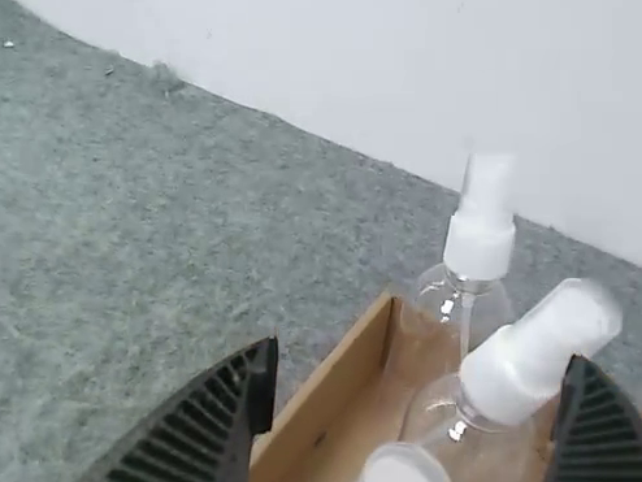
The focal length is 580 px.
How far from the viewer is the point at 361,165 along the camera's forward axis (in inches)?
17.68

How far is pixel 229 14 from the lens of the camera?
45.7 centimetres

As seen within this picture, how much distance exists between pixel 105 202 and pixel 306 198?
5.16 inches

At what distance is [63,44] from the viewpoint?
54.4 centimetres

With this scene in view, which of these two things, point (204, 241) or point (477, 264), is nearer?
point (477, 264)

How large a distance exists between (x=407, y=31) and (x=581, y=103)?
12.2 cm

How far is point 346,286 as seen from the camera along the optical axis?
0.352 meters

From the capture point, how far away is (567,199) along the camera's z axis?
0.396 m

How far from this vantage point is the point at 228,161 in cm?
43.2

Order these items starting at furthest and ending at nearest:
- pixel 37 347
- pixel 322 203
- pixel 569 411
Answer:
pixel 322 203 → pixel 37 347 → pixel 569 411

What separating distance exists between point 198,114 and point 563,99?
27.8 centimetres

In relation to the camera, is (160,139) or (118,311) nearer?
(118,311)

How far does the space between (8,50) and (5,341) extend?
33.6 cm

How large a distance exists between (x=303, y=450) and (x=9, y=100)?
372mm

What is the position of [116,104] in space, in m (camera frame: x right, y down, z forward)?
(-0.164, -0.109, 0.477)

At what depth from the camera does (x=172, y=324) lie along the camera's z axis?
0.318 metres

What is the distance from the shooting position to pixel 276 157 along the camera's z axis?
1.460ft

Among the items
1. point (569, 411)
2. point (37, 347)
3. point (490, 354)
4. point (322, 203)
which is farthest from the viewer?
point (322, 203)

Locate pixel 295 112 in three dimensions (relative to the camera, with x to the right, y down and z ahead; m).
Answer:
(-0.020, -0.104, 0.476)

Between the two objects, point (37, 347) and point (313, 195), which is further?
point (313, 195)

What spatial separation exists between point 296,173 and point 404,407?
204 millimetres

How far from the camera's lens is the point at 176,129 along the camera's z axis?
0.459m

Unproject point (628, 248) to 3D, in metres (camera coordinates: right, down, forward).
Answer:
(0.210, 0.005, 0.394)
